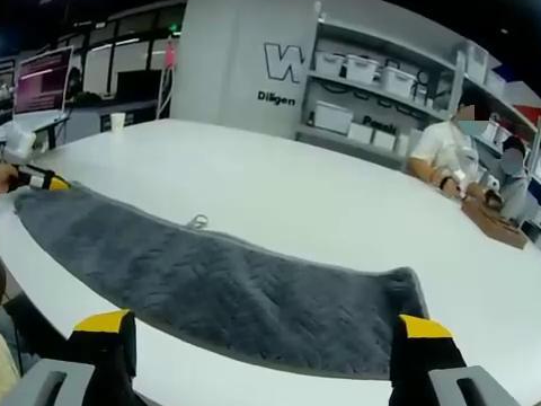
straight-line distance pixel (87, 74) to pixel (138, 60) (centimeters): 152.2
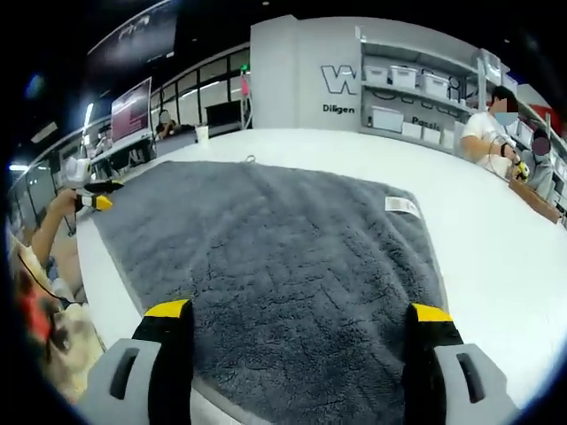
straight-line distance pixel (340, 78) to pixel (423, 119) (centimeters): 128.6
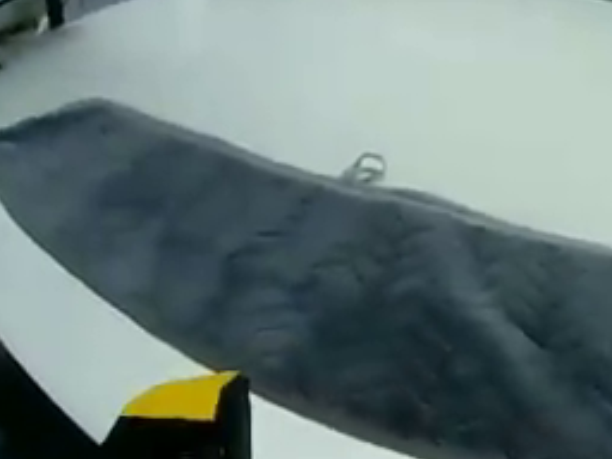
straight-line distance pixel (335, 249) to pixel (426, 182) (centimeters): 10.7
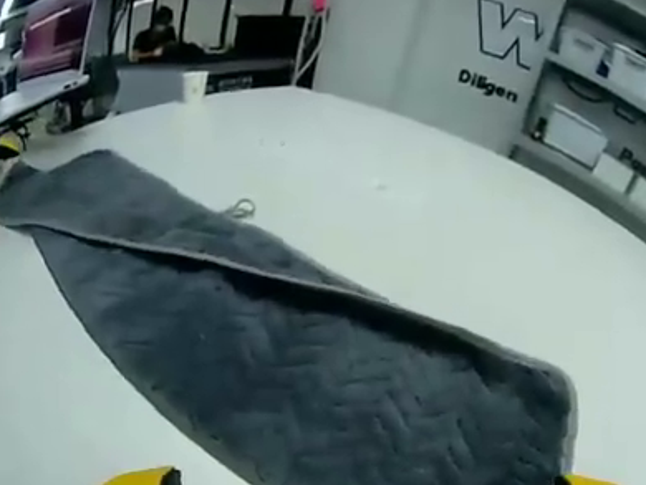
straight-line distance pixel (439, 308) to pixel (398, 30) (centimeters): 268.3
